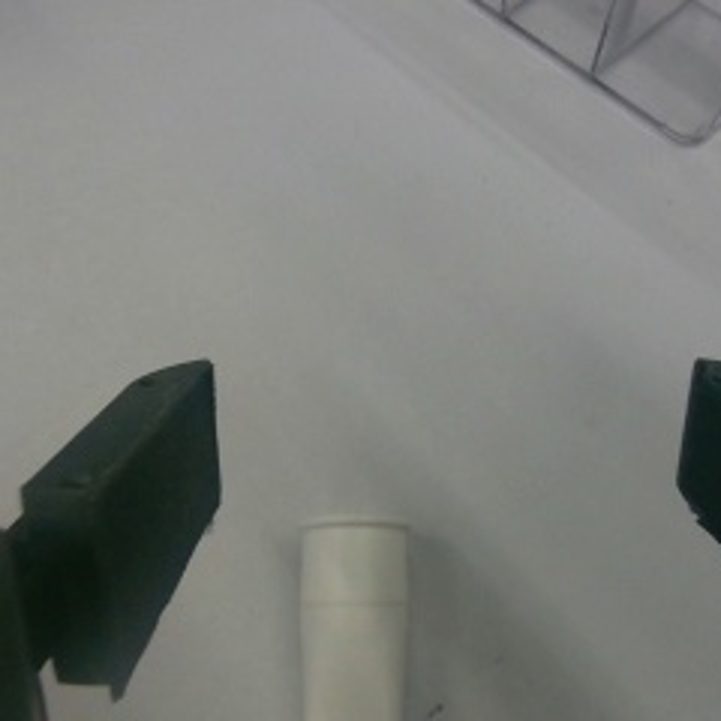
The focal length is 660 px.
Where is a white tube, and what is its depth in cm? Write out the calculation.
Location: (352, 548)
Edges: (301, 618), (407, 618)
Apparent size = 407 - 301 = 106 px
True size ≈ 2.3 cm
Distance from the camera = focal length · true size / apparent size = 660 · 2.3 / 106 = 14.3 cm
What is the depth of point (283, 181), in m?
0.211
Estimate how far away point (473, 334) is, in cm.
18.7
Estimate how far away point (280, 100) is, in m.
0.225
